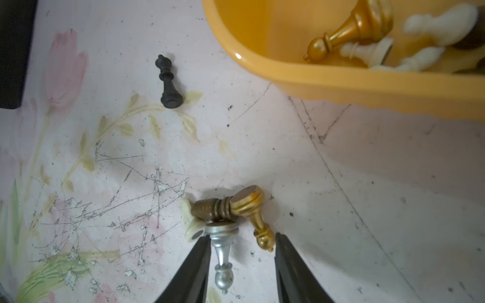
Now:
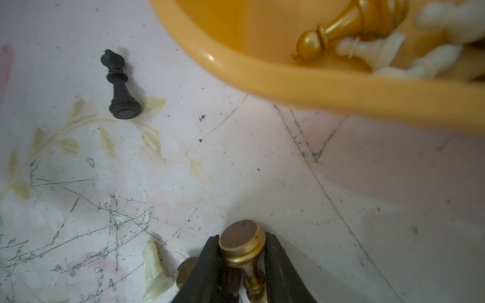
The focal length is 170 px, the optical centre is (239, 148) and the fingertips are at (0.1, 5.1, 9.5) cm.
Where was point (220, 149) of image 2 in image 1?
[243, 132]
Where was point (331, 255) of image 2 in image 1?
[331, 220]
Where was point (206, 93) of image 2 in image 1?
[234, 88]
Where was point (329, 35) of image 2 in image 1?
[332, 41]
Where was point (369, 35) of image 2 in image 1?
[366, 41]
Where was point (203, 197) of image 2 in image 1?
[228, 170]
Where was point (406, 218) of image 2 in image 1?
[396, 190]
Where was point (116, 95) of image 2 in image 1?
[165, 89]
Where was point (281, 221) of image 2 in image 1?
[291, 191]
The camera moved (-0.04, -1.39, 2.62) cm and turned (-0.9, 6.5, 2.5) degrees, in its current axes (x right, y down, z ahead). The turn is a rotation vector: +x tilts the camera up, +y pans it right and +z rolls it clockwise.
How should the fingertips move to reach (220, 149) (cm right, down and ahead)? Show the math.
In image 1: (243, 132)
Lens distortion: small, but non-square pixels can throw off triangulation
Estimated depth ≈ 10.7 cm
Right of the camera = (x − centre x) × depth ÷ focal length = (220 − 239) × 10.7 ÷ 170 = -1.2 cm
Down from the camera = (y − centre y) × depth ÷ focal length = (149 − 148) × 10.7 ÷ 170 = 0.1 cm
From the fingertips = (right, down, depth) − fingertips = (-1.2, 0.1, 10.7) − (0.1, 5.1, 9.5) = (-1.3, -5.0, 1.2) cm
Between the fingers? no
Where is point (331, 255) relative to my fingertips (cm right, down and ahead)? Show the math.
In image 1: (331, 220)
Lens distortion: small
Corrected for the turn = (331, 220) rotated by (0.9, -6.5, -2.5) degrees = (310, 210)
Shift in y = 210 − 255 = -45 px
Pixels from centre = 210 − 148 = 62 px
Depth = (focal length × move down − pixels from centre × move ahead) ÷ shift = (170 × (-1.39) − 62 × 2.62) ÷ (-45) = (-236.3 − 162.44) ÷ (-45) = -398.74 ÷ (-45) = 8.9 cm
Right of the camera ≈ 4.8 cm
Down from the camera ≈ 5.2 cm
From the fingertips = (right, down, depth) − fingertips = (4.8, 5.2, 8.9) − (0.1, 5.1, 9.5) = (4.7, 0.1, -0.6) cm
Between the fingers? maybe
